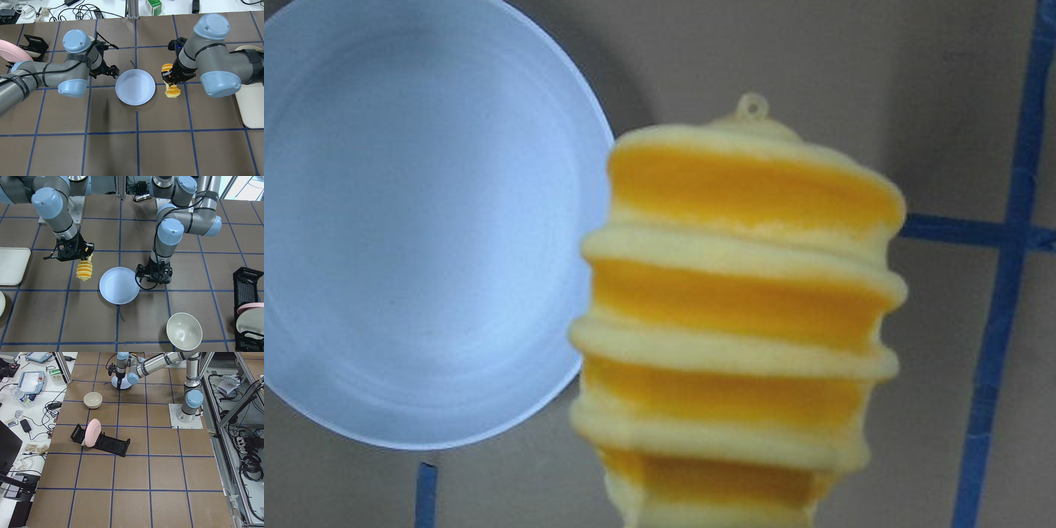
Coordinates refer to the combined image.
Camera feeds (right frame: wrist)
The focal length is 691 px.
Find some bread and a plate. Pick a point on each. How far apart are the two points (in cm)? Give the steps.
Bread: at (740, 340), depth ≈ 12.4 cm
Plate: at (391, 209), depth ≈ 31.9 cm
Gap across the image ≈ 14.9 cm
Depth gap = 31.9 − 12.4 = 19.5 cm
Distance = √(gap across the image² + depth gap²) = √(14.9² + 19.5²) = 24.5 cm
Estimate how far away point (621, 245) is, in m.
0.124
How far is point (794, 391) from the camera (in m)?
0.127
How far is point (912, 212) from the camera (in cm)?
28.5
